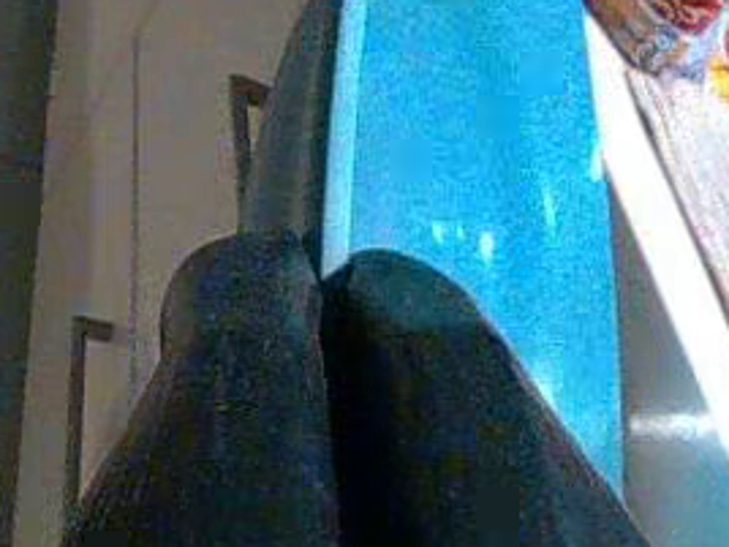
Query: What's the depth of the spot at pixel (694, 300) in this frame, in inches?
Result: 14.0 inches.
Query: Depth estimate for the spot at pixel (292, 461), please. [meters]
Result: 0.067 meters.
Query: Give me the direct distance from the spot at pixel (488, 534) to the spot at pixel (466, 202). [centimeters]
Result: 17.7 centimeters.
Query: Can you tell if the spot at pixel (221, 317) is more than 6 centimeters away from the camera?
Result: Yes.
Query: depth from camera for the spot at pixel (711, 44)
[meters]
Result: 0.437 meters.
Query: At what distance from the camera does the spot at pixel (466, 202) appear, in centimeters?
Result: 24.0 centimeters.
